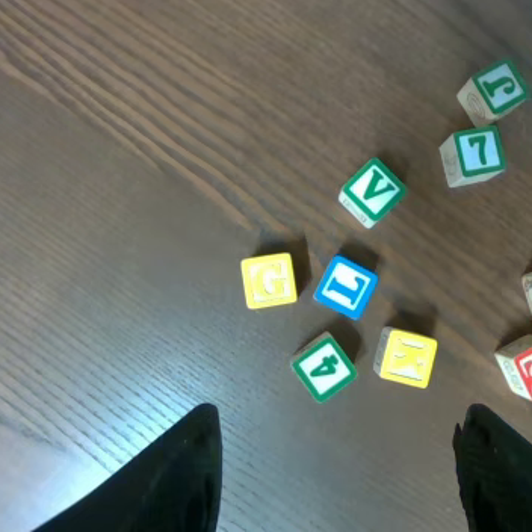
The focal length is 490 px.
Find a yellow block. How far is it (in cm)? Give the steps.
Position in the image: (266, 269)
Opposite edges: (243, 284), (294, 276)
Size in the image = sqrt((294 - 243)^2 + (284 - 276)^2) = 52 px
Physical size: about 3.0 cm
Distance = focal length * physical size / size in the image = 490 * 3.0 / 52 = 28.3 cm
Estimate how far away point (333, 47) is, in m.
0.338
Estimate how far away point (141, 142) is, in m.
0.324
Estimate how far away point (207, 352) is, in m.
0.318
